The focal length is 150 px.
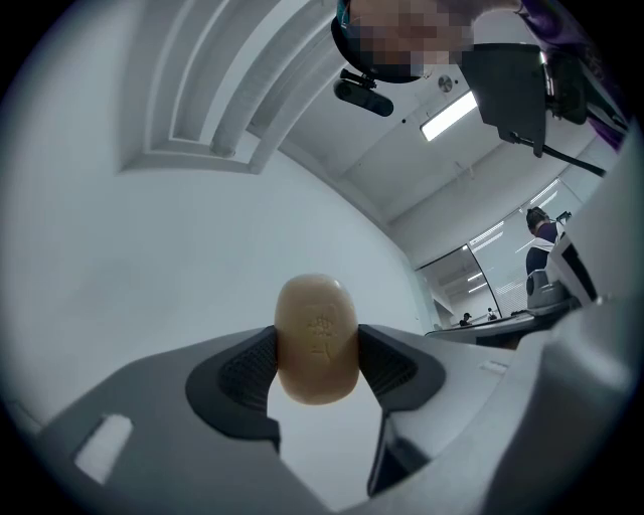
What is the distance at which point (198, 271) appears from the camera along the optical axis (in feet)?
1.279

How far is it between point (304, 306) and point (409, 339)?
0.061 m

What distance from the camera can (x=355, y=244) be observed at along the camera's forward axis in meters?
1.160

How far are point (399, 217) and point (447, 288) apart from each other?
370.3 cm

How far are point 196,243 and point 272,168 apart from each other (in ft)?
2.437

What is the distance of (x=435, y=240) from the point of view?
230.2 centimetres

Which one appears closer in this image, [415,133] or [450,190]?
[415,133]

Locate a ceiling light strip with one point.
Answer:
(447, 115)

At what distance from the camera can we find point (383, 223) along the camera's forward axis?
2869 mm

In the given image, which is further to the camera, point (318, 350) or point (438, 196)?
point (438, 196)

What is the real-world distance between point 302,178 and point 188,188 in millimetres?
840

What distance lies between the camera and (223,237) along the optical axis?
492mm

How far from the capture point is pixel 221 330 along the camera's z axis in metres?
0.367

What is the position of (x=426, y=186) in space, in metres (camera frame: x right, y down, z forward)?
(2.012, -1.357, 2.432)

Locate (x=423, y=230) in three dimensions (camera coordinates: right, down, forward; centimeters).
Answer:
(190.7, -49.2, 252.2)

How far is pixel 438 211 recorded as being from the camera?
2.391 metres

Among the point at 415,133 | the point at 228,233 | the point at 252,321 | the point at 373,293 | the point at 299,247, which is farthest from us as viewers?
the point at 415,133

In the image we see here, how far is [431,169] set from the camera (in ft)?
7.035
